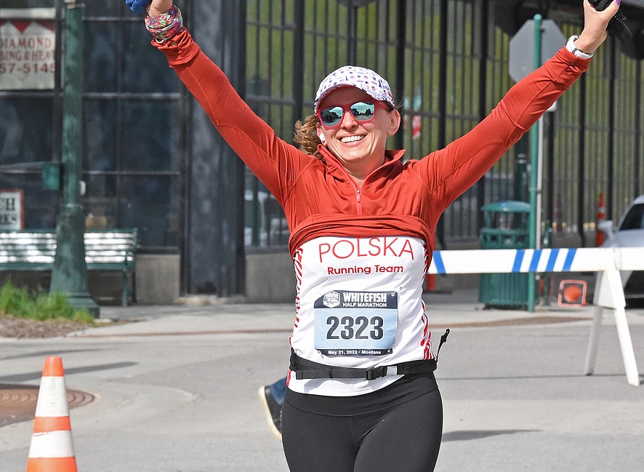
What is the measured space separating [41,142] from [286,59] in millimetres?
3768

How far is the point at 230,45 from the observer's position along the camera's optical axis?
21.5 metres

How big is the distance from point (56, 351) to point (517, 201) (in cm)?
820

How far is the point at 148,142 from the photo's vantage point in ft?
71.4

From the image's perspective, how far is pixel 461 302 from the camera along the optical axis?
23121 millimetres

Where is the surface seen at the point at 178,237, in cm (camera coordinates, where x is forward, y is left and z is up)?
(2169, 194, -2)

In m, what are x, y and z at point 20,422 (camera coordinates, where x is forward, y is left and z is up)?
(10.46, 1.96, -1.22)

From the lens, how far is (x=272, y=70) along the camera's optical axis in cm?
2282

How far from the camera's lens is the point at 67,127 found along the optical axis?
60.7 feet

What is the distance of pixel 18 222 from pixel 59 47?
96.8 inches

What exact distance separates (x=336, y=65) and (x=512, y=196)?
7.21 m

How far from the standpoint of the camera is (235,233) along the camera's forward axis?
71.4ft

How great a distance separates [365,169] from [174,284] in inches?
668

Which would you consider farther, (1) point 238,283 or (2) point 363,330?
(1) point 238,283

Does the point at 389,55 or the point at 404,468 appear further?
the point at 389,55

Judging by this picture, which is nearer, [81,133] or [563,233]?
[81,133]

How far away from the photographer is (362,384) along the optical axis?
15.0 ft

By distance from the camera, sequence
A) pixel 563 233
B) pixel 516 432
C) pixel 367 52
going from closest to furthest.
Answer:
pixel 516 432
pixel 367 52
pixel 563 233

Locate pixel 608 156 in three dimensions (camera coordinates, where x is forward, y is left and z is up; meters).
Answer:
(35.92, -6.46, 1.79)

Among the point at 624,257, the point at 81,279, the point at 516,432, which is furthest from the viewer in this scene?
the point at 81,279

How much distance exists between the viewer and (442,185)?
4.76 meters

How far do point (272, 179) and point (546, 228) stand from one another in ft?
59.5

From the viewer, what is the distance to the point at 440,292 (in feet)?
85.1
